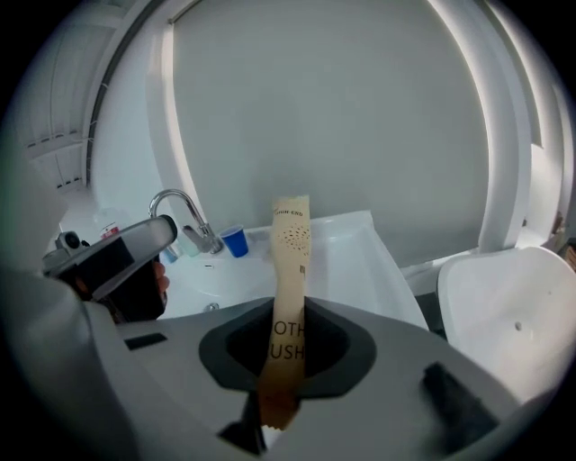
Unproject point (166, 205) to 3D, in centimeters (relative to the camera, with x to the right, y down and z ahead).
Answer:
(-60.0, -12.1, 52.6)

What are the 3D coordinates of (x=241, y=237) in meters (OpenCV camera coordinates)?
(-0.134, 0.019, 0.368)

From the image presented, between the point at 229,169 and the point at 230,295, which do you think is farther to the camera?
the point at 229,169

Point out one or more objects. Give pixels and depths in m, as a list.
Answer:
- packet (290, 252): 0.110 m

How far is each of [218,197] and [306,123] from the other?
519 mm

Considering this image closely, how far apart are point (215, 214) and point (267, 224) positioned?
0.304 m

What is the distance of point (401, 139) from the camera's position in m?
0.360

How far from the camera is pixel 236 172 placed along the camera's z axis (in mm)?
561

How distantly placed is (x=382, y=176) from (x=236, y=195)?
62.9 centimetres

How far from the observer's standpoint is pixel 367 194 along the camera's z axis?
1.581 feet

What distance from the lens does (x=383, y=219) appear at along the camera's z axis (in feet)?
1.628

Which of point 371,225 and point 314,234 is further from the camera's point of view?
point 314,234

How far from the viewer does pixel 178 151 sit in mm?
545

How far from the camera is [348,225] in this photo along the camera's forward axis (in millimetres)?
340

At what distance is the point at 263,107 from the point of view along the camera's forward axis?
42.3 centimetres

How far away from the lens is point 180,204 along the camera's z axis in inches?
22.75

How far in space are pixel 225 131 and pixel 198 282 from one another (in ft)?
2.108

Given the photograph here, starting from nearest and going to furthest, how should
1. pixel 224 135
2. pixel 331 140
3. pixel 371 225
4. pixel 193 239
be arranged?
pixel 371 225
pixel 193 239
pixel 331 140
pixel 224 135
